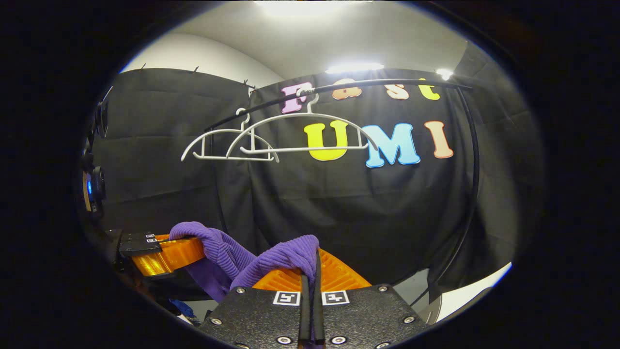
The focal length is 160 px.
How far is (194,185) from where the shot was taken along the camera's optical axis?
724 millimetres

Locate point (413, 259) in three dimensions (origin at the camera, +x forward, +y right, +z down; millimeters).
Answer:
(783, 725, 651)

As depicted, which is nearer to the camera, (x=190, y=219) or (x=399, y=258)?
(x=190, y=219)

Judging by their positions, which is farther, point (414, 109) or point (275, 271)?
point (414, 109)

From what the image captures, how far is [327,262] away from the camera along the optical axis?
0.112 meters

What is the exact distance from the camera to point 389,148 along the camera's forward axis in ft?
2.782

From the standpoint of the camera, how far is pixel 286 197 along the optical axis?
1.053 m

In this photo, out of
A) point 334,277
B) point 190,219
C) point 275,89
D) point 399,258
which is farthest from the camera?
point 275,89

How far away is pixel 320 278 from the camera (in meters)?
0.089

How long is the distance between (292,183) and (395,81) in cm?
90.0

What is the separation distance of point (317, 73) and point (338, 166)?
93.3 centimetres

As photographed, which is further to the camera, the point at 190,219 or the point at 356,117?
the point at 356,117

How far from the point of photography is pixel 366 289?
0.213 feet

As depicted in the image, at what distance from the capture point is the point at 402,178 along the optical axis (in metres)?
0.813

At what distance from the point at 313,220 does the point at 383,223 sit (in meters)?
0.448

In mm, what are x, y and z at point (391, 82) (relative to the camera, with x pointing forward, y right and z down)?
(262, 188, -253)

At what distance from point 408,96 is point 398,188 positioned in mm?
754

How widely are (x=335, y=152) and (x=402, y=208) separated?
1.885 ft

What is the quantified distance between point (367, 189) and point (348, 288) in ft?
2.836

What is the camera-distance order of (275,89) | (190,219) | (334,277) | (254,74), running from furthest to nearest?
(254,74), (275,89), (190,219), (334,277)

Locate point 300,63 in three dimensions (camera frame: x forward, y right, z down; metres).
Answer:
(2.007, -0.184, -2.252)

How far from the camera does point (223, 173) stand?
910 millimetres

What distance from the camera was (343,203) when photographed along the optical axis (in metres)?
0.923
